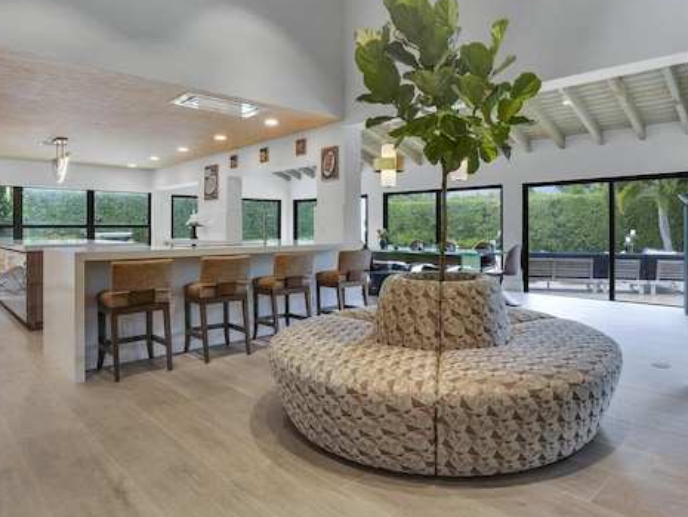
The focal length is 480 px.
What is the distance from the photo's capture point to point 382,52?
2492 mm

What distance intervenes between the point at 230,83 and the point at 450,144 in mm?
3460

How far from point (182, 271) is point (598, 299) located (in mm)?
6459

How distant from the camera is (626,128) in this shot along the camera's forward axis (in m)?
7.45

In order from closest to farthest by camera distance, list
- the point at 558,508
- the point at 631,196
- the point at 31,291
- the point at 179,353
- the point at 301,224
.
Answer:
1. the point at 558,508
2. the point at 179,353
3. the point at 31,291
4. the point at 631,196
5. the point at 301,224

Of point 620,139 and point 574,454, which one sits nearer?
point 574,454

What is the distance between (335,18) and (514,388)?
5.53 metres

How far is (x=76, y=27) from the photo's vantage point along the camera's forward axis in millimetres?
4218

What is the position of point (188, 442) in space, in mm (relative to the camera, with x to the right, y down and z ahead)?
(-813, 972, 2654)

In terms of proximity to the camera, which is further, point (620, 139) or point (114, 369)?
point (620, 139)

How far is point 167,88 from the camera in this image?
489cm

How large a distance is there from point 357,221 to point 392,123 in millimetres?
2023

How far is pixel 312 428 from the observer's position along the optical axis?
2.42 metres

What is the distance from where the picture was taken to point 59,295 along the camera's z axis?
13.8 feet

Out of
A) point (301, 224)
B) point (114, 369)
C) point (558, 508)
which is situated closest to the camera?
point (558, 508)

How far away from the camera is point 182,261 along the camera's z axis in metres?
4.69

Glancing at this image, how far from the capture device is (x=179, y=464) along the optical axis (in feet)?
7.87

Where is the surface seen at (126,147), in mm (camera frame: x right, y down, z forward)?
(-3553, -1839, 8226)

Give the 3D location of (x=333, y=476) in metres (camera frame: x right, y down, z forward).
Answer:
(-0.04, 0.99, 2.21)

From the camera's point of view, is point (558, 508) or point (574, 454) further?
point (574, 454)

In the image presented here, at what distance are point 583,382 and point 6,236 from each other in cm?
1059

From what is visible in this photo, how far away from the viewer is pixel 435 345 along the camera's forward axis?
247cm

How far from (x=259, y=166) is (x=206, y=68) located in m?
2.82
